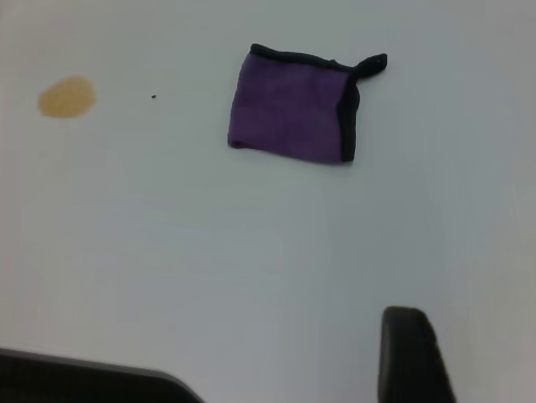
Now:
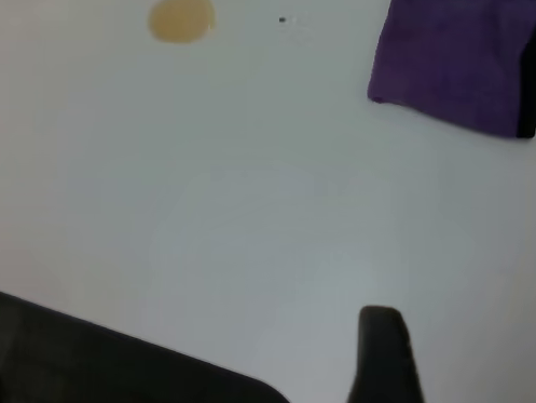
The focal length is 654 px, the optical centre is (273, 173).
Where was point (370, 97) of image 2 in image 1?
[230, 144]
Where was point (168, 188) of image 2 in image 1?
[62, 227]
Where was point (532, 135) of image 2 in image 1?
[352, 159]
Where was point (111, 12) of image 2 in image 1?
[4, 98]
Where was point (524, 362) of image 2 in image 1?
[371, 321]
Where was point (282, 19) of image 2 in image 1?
[153, 97]
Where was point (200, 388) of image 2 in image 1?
[100, 388]
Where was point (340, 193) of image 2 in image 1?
[213, 215]
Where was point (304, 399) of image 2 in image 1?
[197, 380]
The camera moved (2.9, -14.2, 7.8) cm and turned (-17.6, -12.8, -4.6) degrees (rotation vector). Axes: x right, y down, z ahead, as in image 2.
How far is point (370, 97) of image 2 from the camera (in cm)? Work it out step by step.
In image 1: (230, 144)
Lens distortion: small
Corrected for the turn = (230, 144) rotated by (17.6, 12.8, 4.6) degrees = (391, -67)
Parallax in y = -67 - 97 = -164 px
Pixels from centre = -67 - 173 = -240 px
Depth = (focal length * move down - pixels from centre * move ahead) / parallax = (654 * (-14.2) - (-240) * 7.8) / (-164) = (-9286.8 - (-1872)) / (-164) = -7414.8 / (-164) = 45.2 cm
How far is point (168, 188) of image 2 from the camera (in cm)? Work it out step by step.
In image 1: (62, 227)
Lens distortion: small
Corrected for the turn = (62, 227) rotated by (17.6, 12.8, 4.6) degrees = (217, 14)
Parallax in y = 14 - 188 = -174 px
Pixels from centre = 14 - 173 = -159 px
Depth = (focal length * move down - pixels from centre * move ahead) / parallax = (654 * (-14.2) - (-159) * 7.8) / (-174) = (-9286.8 - (-1240.2)) / (-174) = -8046.6 / (-174) = 46.2 cm
